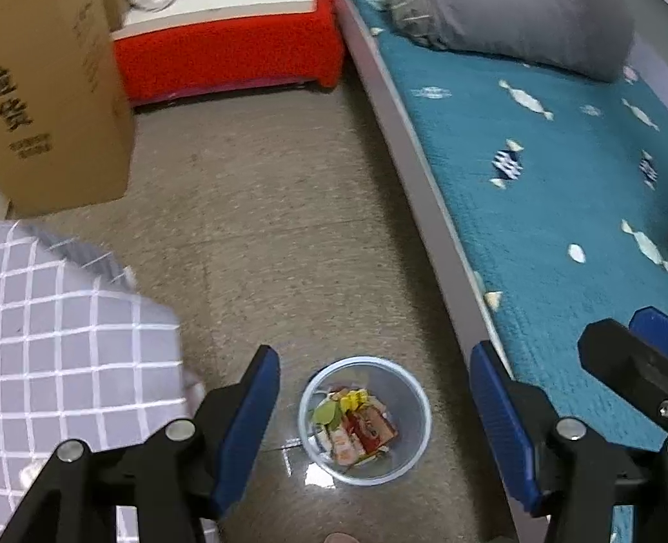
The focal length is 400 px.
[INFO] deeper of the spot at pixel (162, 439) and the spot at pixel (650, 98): the spot at pixel (650, 98)
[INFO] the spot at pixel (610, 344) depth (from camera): 9.7 centimeters
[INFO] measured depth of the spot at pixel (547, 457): 6.8 centimeters
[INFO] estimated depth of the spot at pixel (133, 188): 117.1 centimeters
